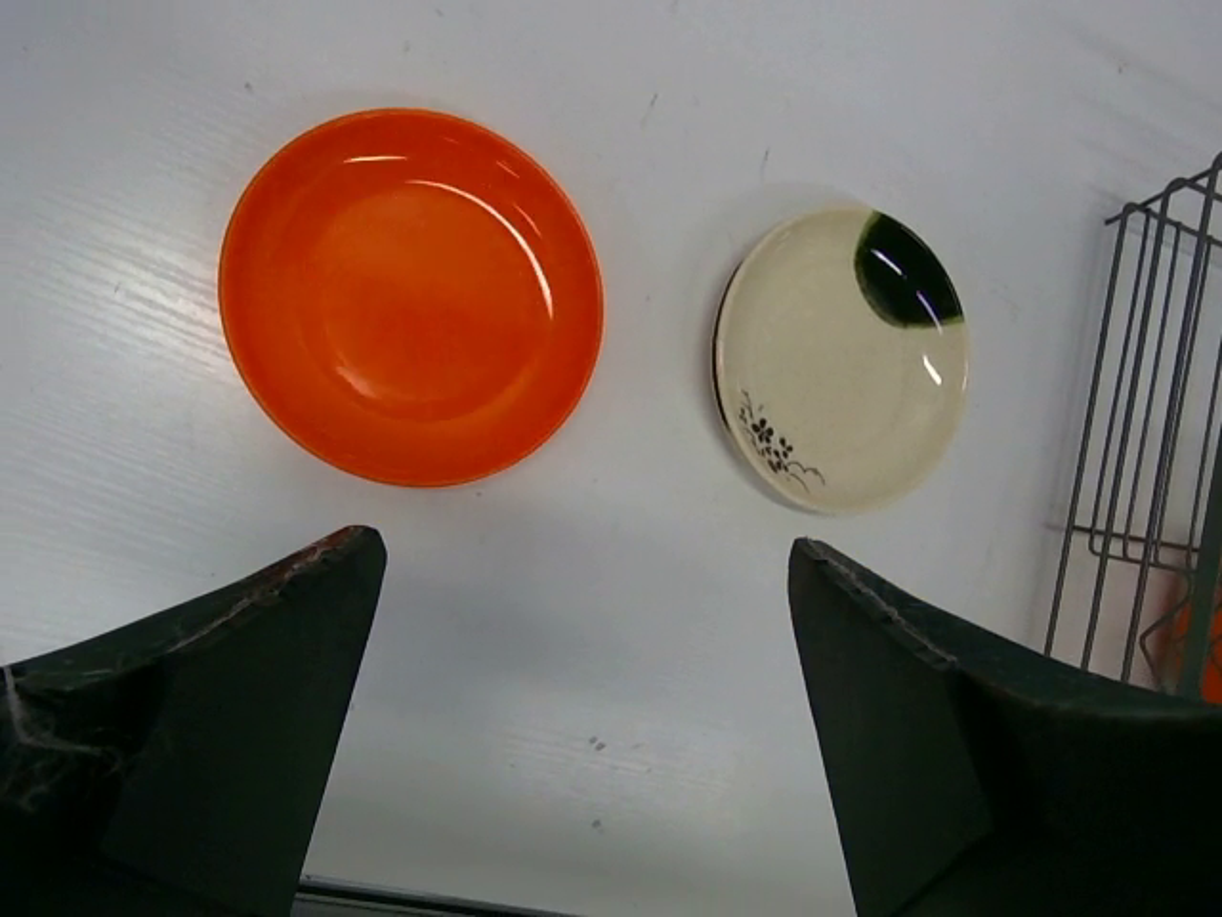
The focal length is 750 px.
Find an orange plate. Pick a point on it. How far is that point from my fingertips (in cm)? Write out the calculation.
Where the fingertips would meet: pixel (580, 549), depth ≈ 14.9 cm
Orange plate: pixel (413, 291), depth ≈ 30.9 cm
Ahead = object depth - fingertip depth = 30.9 - 14.9 = 16.0 cm
Right of the fingertips ≈ -7.5 cm
Down from the fingertips ≈ -8.9 cm
Distance = √(ahead² + right² + down²) = √(16.0² + (-7.5)² + (-8.9)²) = 19.8 cm
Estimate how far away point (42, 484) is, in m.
0.273
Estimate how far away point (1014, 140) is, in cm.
42.7
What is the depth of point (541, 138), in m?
0.330
